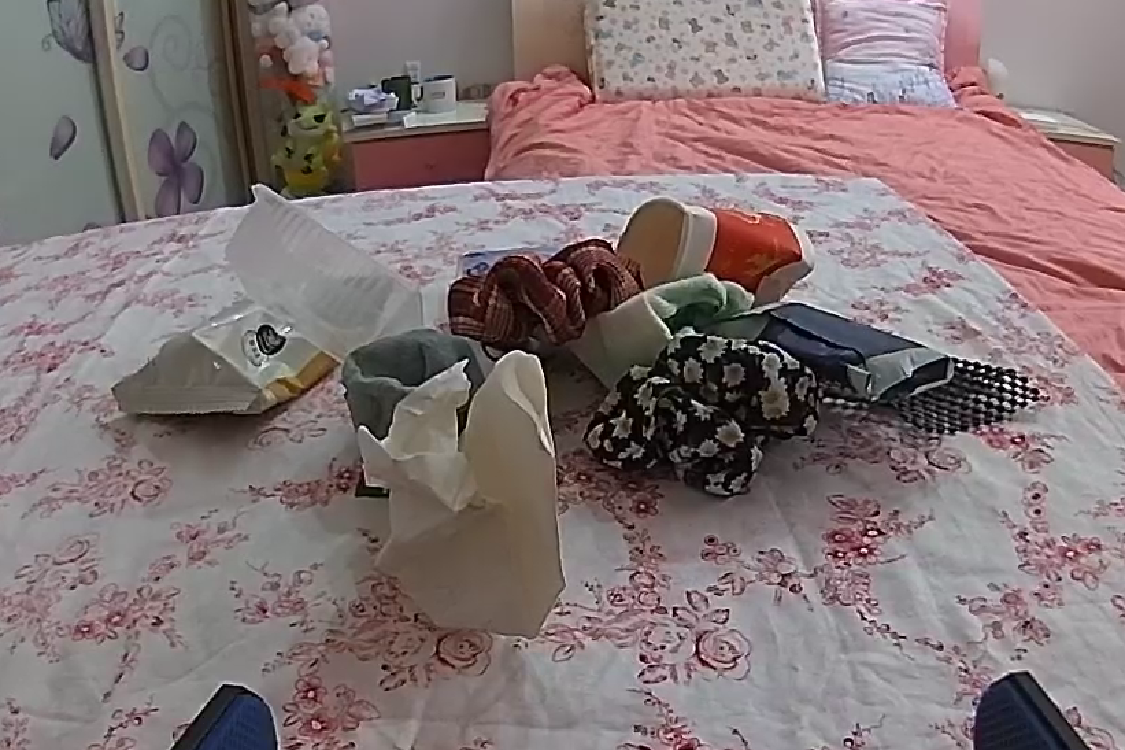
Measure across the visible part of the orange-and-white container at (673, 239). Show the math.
Real span ≈ 9.2 cm
Opposite edges: (620, 237), (811, 265)
Span in the image = √((811 - 620)² + (265 - 237)²) = 193 px
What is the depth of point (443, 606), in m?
0.246
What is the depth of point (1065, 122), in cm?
245.3
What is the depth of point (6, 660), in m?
0.223
